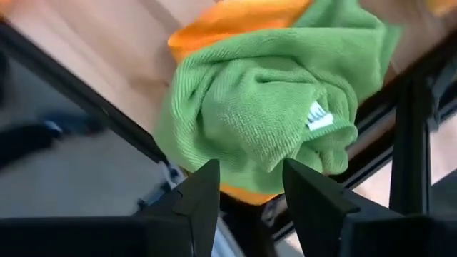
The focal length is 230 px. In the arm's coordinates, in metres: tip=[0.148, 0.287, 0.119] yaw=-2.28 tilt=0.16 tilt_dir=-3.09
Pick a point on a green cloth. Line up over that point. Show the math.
Green cloth: at (250, 83)
Going straight down, the gripper lands at: (240, 120)
Offset right in the image ≈ 0.009 m
Offset up in the image ≈ 0.021 m
Image right, in the arm's axes = (cos(yaw), sin(yaw)) = (cos(-2.28), sin(-2.28)) = (-0.651, -0.759)
Image up, in the arm's axes = (-sin(yaw), cos(yaw)) = (0.759, -0.651)
Move = offset right × image right + offset up × image up = 0.009 × (-0.651, -0.759) + 0.021 × (0.759, -0.651) = (0.010, -0.021) m
Goal = tip + move = (0.148, 0.287) + (0.010, -0.021) = (0.158, 0.266) m
Length of the move = √(0.010² + (-0.021)²) = 0.023 m
Already lined up (within 0.02 m)? 0.023 ≥ 0.02, so no
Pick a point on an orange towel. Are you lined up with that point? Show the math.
Orange towel: at (235, 17)
Going straight down, the gripper lands at: (240, 120)
Offset right in the image ≈ 0.004 m
Offset up in the image ≈ 0.061 m
Image right, in the arm's axes = (cos(yaw), sin(yaw)) = (cos(-2.28), sin(-2.28)) = (-0.651, -0.759)
Image up, in the arm's axes = (-sin(yaw), cos(yaw)) = (0.759, -0.651)
Move = offset right × image right + offset up × image up = 0.004 × (-0.651, -0.759) + 0.061 × (0.759, -0.651) = (0.044, -0.043) m
Goal = tip + move = (0.148, 0.287) + (0.044, -0.043) = (0.192, 0.244) m
Length of the move = √(0.044² + (-0.043)²) = 0.062 m
Lined up (within 0.02 m)? 0.062 ≥ 0.02, so no
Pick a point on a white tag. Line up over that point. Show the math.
White tag: at (319, 117)
Going straight down, the gripper lands at: (240, 120)
Offset right in the image ≈ 0.061 m
Offset up in the image ≈ -0.004 m
Image right, in the arm's axes = (cos(yaw), sin(yaw)) = (cos(-2.28), sin(-2.28)) = (-0.651, -0.759)
Image up, in the arm's axes = (-sin(yaw), cos(yaw)) = (0.759, -0.651)
Move = offset right × image right + offset up × image up = 0.061 × (-0.651, -0.759) + (-0.004) × (0.759, -0.651) = (-0.043, -0.044) m
Goal = tip + move = (0.148, 0.287) + (-0.043, -0.044) = (0.105, 0.243) m
Length of the move = √((-0.043)² + (-0.044)²) = 0.062 m
Already lined up (within 0.02 m)? 0.062 ≥ 0.02, so no
